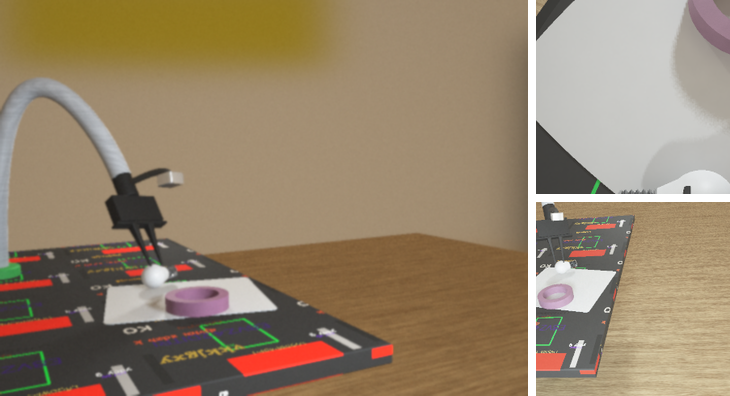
point (678, 157)/point (656, 7) farther from lens - point (656, 7)
point (647, 153) depth value - 7.7 inches
3D distance between point (693, 143) and point (678, 157) - 0.6 inches
point (617, 8) depth - 8.9 inches
depth at point (693, 143) - 7.6 inches
dist point (656, 7) to point (647, 153) - 5.0 inches
